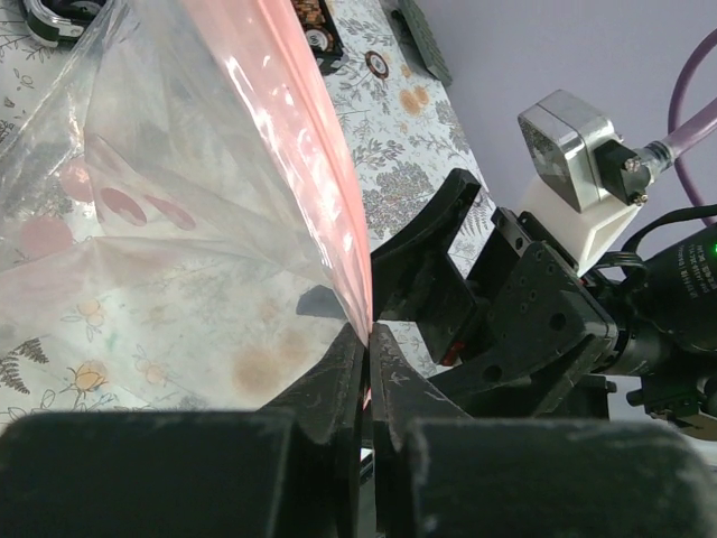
Which has more distance from the camera: pixel (624,345) or pixel (382,68)? Answer in a sentence.
=> In terms of distance to the camera, between pixel (382,68) and pixel (624,345) the larger belongs to pixel (382,68).
Which has more distance from the camera: pixel (77,471) or pixel (21,178)? Answer in a sentence.
=> In terms of distance to the camera, between pixel (21,178) and pixel (77,471) the larger belongs to pixel (21,178).
Which has more distance from the camera: pixel (585,63) or pixel (277,61)? Answer in a sentence.
=> In terms of distance to the camera, between pixel (277,61) and pixel (585,63) the larger belongs to pixel (585,63).
How far is pixel (624,345) from pixel (574,185), in meters? Answer in a sentence.
=> The distance from pixel (624,345) to pixel (574,185) is 0.101 m.
Compute the depth of pixel (574,185) in camera coordinates. Use meters. Answer in a sentence.
=> The distance from the camera to pixel (574,185) is 0.201 m.
